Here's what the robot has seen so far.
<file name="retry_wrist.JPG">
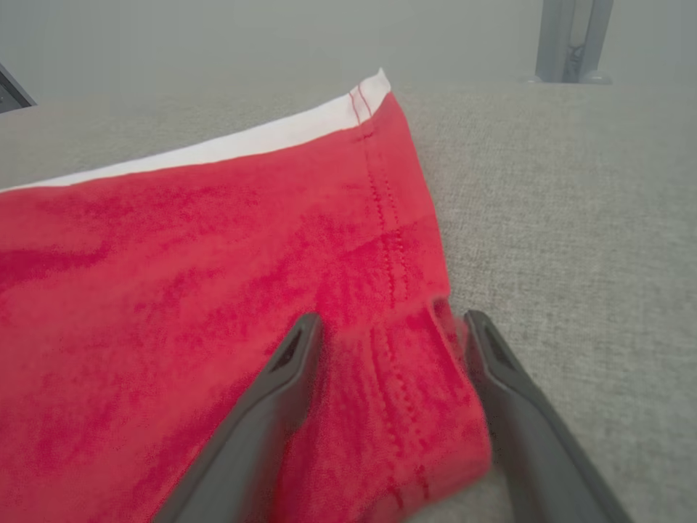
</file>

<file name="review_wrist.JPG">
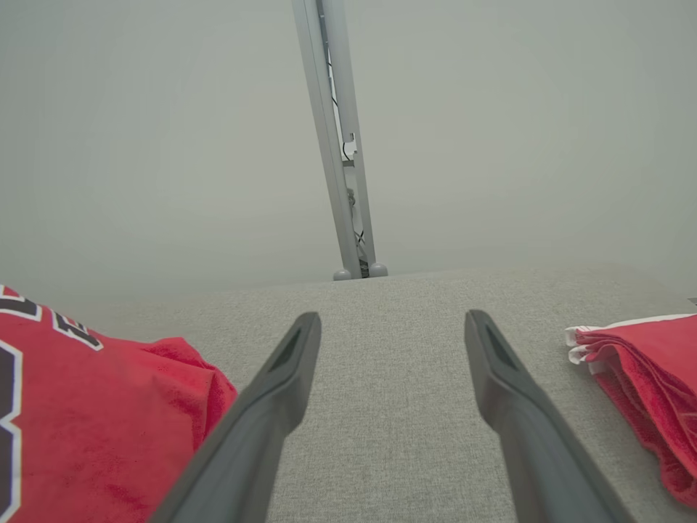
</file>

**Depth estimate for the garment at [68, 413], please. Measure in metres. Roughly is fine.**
0.15 m.

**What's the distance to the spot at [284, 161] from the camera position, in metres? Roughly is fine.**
0.69 m.

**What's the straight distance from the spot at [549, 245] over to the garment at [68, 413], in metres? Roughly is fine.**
0.79 m.

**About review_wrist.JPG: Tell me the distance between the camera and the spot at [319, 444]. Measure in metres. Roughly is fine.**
0.23 m.

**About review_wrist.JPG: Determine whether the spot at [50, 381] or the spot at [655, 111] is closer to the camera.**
The spot at [50, 381].

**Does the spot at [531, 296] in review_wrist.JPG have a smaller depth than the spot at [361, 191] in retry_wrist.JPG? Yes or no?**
No.

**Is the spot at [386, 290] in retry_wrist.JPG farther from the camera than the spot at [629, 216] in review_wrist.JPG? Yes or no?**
No.

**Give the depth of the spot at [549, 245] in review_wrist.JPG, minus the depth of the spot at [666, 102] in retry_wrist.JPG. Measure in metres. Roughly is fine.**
0.57 m.

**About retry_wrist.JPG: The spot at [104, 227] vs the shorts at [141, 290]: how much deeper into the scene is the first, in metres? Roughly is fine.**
0.02 m.

